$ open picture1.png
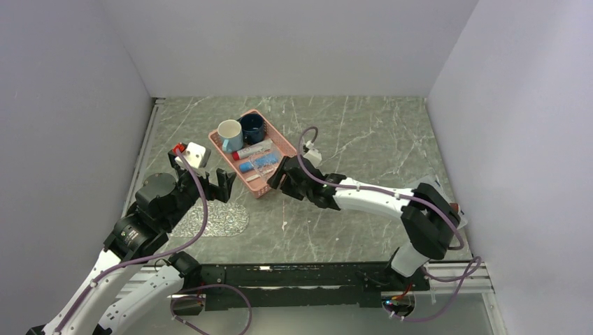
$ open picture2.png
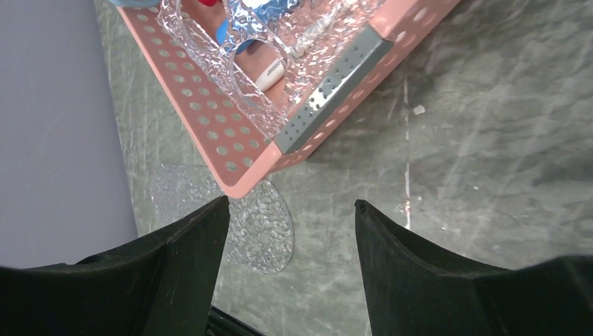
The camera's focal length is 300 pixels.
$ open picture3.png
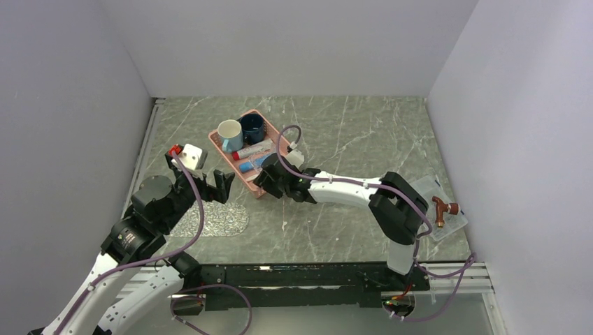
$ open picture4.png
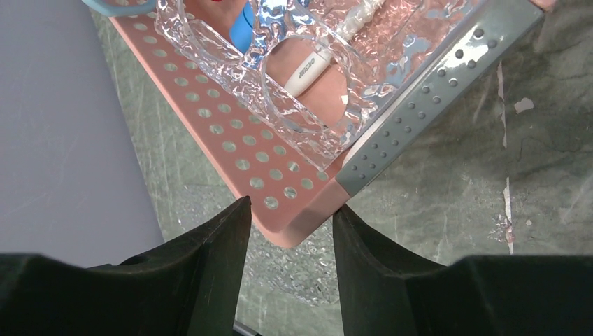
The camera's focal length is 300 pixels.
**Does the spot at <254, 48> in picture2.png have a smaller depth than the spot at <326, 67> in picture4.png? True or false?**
false

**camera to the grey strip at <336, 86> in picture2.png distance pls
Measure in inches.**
5.6 inches

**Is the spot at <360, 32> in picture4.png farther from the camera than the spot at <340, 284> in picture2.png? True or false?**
false

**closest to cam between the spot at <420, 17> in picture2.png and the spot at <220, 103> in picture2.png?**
the spot at <420, 17> in picture2.png

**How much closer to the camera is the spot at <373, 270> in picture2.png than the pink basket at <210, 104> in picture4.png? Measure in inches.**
3.8 inches

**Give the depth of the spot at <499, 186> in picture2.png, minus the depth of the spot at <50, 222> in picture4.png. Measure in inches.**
-11.1 inches

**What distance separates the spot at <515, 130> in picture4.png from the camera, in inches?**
5.8 inches

